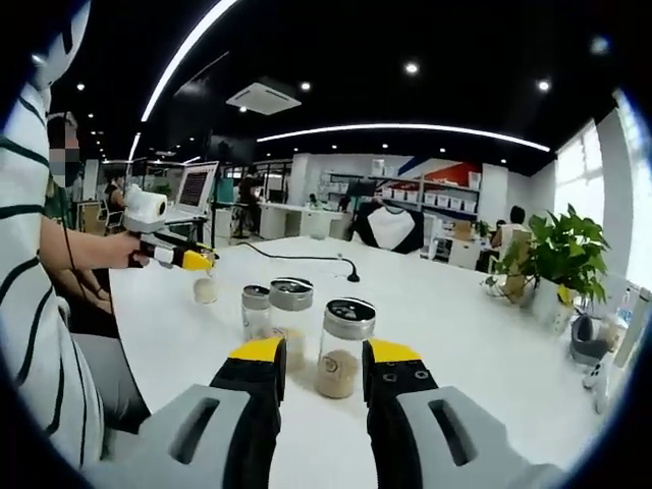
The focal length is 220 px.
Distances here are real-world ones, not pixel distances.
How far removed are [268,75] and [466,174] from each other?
4.518m

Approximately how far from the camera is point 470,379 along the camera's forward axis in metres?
0.224

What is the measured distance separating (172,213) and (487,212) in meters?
5.209

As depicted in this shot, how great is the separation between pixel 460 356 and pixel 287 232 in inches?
162.71

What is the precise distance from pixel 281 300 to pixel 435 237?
2.679 metres

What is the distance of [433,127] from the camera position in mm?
2923

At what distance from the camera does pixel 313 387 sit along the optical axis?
22.8 cm

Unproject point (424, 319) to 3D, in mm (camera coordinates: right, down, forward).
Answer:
(227, 169, 427)

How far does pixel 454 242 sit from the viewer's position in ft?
7.825

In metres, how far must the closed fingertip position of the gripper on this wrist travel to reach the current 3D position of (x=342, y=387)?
0.135

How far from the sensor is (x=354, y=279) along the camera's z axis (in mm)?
619

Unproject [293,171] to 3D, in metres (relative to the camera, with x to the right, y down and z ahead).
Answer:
(-0.801, -1.980, 5.582)

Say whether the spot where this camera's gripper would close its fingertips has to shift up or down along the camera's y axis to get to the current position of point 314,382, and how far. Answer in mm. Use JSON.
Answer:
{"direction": "down", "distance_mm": 123}

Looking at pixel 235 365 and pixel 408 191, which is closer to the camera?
pixel 235 365

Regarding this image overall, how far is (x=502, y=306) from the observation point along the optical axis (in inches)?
19.14

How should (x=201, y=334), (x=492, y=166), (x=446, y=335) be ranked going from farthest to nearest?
(x=492, y=166)
(x=446, y=335)
(x=201, y=334)

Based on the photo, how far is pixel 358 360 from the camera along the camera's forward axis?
203 mm

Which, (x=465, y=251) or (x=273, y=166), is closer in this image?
(x=465, y=251)

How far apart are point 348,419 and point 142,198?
0.421 metres

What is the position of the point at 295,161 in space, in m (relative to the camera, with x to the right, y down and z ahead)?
(-0.747, -2.260, 5.524)

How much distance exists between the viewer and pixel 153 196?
26.0 centimetres

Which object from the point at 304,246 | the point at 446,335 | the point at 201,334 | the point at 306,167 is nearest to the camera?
the point at 201,334

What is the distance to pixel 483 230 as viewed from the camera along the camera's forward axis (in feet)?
7.869

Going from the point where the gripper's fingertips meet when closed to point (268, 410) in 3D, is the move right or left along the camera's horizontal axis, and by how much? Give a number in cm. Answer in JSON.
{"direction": "left", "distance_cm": 3.0}

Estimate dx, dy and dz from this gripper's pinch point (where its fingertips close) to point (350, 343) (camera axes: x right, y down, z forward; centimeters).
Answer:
(1.6, 4.3, 6.9)

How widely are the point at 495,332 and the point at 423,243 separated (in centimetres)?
96.6

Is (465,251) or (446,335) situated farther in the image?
(465,251)
